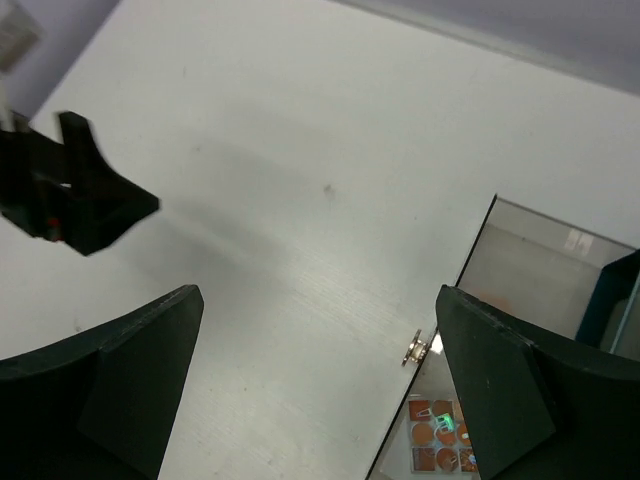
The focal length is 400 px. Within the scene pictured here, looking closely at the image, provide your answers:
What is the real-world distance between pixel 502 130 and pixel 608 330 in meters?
0.24

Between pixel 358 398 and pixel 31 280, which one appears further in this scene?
pixel 31 280

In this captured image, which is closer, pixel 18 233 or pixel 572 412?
pixel 572 412

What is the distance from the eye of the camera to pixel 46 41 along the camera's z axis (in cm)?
59.5

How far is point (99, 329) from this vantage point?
98 millimetres

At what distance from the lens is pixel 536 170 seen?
440 millimetres

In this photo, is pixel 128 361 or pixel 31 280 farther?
pixel 31 280

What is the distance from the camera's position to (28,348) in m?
0.49

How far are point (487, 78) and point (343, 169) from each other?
21.2 cm

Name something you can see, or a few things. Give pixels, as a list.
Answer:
- clear case (520, 265)

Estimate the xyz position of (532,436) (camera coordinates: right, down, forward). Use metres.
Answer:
(0.045, 0.041, 0.081)

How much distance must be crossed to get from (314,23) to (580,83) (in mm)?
351

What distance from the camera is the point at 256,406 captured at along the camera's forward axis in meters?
0.42

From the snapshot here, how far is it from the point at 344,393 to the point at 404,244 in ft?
0.57

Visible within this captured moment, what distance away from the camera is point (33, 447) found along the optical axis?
65 millimetres

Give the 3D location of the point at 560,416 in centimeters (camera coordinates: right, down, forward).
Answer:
(4.5, 3.3, 7.2)

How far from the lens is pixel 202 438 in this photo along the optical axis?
1.386 feet

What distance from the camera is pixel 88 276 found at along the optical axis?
0.51 meters
